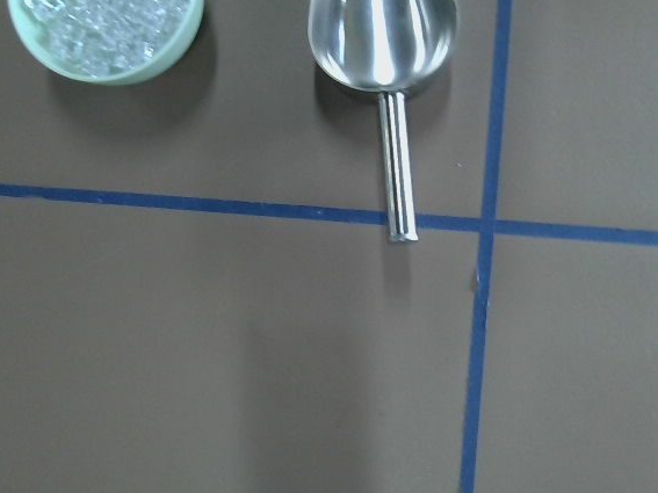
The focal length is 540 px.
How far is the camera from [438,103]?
38.1 cm

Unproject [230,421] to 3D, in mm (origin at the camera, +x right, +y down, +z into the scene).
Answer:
(-72, 129, 393)

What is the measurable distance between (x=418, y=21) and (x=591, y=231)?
184 millimetres

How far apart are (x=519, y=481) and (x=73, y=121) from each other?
0.421m

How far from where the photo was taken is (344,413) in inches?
15.10

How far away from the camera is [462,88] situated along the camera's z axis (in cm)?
38.0

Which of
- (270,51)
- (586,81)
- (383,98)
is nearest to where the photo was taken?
(383,98)

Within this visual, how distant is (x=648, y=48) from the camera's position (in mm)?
365

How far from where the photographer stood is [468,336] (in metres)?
0.374

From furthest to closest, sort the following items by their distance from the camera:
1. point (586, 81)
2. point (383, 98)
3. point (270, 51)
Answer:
point (270, 51), point (586, 81), point (383, 98)

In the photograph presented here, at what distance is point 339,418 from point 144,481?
15.6 cm

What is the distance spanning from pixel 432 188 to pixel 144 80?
9.11 inches

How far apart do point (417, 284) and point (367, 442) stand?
11.8cm

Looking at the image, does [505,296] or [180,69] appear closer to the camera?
[505,296]

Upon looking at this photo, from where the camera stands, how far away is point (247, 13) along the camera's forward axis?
40.1 cm

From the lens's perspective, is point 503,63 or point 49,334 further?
point 49,334

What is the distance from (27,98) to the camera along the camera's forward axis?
42.1 cm

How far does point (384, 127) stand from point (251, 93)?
11.7cm

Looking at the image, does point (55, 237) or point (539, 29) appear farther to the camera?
point (55, 237)

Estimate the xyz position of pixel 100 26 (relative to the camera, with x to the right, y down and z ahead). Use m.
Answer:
(-0.159, -0.153, 0.375)

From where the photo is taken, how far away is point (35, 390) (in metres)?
0.413

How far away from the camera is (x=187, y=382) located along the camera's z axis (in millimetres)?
398

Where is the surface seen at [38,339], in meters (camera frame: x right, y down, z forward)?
(-0.224, 0.072, 0.414)
